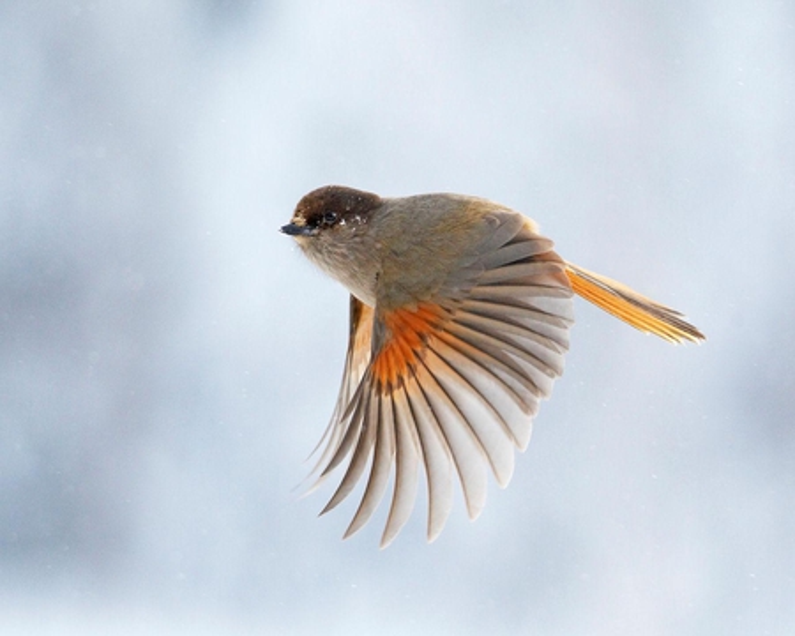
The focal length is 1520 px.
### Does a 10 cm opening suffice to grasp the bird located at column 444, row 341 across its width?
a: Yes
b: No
b

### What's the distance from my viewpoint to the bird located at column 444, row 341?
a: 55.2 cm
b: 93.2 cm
b

